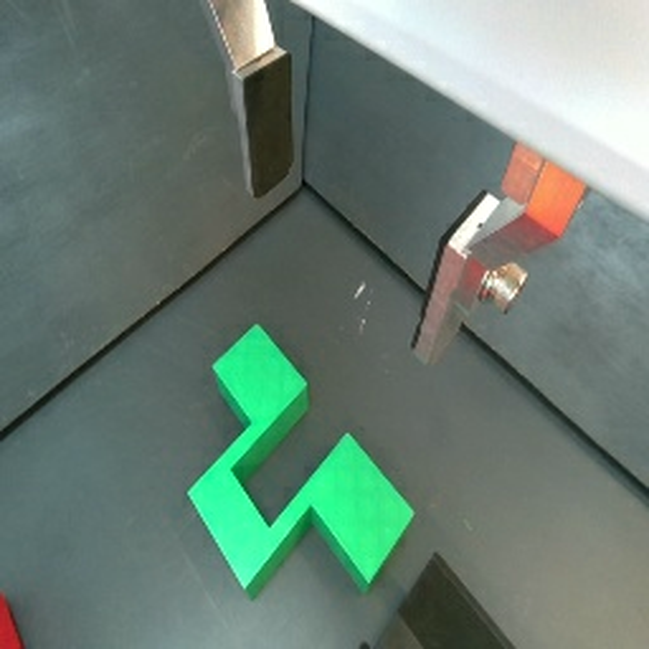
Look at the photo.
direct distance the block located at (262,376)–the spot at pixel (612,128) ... 10.3 inches
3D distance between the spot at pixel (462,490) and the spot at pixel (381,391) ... 3.2 inches
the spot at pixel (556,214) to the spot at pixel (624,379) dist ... 10.5 inches
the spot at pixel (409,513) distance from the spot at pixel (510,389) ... 5.4 inches
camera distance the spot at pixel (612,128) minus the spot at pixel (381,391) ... -10.6 inches
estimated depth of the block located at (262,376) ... 11.8 inches
